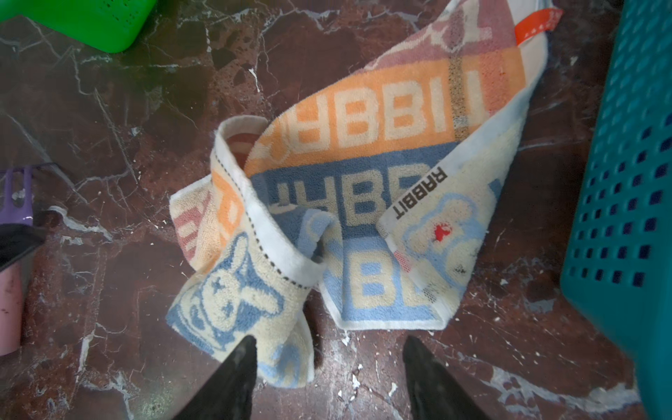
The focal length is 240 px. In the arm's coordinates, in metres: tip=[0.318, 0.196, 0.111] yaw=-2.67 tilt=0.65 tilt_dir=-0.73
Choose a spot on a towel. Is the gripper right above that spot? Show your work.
Towel: pixel (363, 182)
Going straight down, the gripper lands at: (358, 296)
Error right in the picture ≈ 0.007 m
Error up in the picture ≈ 0.088 m
Picture right, in the arm's axes = (cos(yaw), sin(yaw)) = (cos(-2.67), sin(-2.67)) = (-0.891, -0.454)
Picture up, in the arm's axes = (-sin(yaw), cos(yaw)) = (0.454, -0.891)
Move = error right × picture right + error up × picture up = 0.007 × (-0.891, -0.454) + 0.088 × (0.454, -0.891) = (0.034, -0.082) m
Goal = tip + move = (0.318, 0.196) + (0.034, -0.082) = (0.352, 0.114) m
Distance to move = √(0.034² + (-0.082)²) = 0.089 m
Lined up (within 0.02 m)? 0.089 ≥ 0.02, so no
